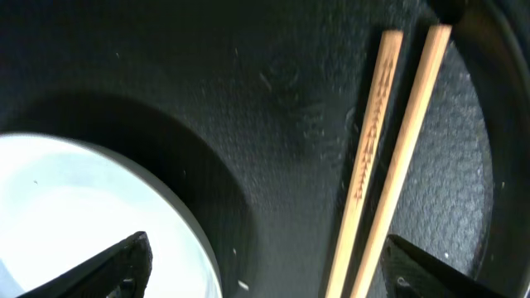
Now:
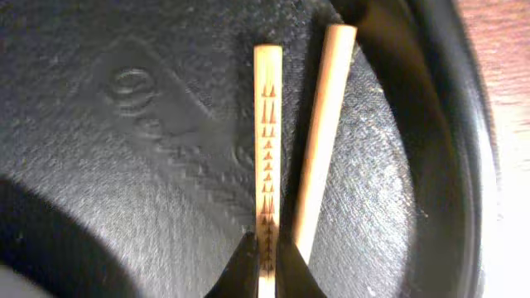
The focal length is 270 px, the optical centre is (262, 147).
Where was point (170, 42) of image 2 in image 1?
[314, 37]
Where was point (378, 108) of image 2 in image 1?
[465, 92]
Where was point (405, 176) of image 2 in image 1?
[485, 150]
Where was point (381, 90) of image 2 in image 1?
[468, 76]
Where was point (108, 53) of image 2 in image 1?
[272, 44]
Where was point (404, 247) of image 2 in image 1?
[480, 215]
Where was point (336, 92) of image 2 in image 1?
[432, 76]
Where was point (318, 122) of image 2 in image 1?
[415, 98]
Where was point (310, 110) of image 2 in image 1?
[408, 90]
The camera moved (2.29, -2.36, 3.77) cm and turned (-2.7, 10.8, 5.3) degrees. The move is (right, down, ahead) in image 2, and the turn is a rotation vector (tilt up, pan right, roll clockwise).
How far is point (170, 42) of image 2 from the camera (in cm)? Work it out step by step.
In image 1: (314, 37)
Lens distortion: small
Corrected for the turn = (314, 37) rotated by (2.7, -10.8, -5.3) degrees = (252, 22)
Parallax in x = 252 − 170 = 82 px
Pixels from centre = 252 − 262 = -10 px
Depth = (focal length × move right − pixels from centre × move ahead) ÷ parallax = (270 × 2.29 − (-10) × 3.77) ÷ 82 = (618.3 − (-37.7)) ÷ 82 = 656 ÷ 82 = 8.0 cm
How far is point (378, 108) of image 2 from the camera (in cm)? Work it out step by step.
In image 1: (465, 92)
Lens distortion: small
Corrected for the turn = (465, 92) rotated by (2.7, -10.8, -5.3) degrees = (391, 71)
Parallax in y = 71 − 108 = -37 px
Pixels from centre = 71 − 147 = -76 px
Depth = (focal length × move down − pixels from centre × move ahead) ÷ parallax = (270 × (-2.36) − (-76) × 3.77) ÷ (-37) = (-637.2 − (-286.52)) ÷ (-37) = -350.68 ÷ (-37) = 9.5 cm
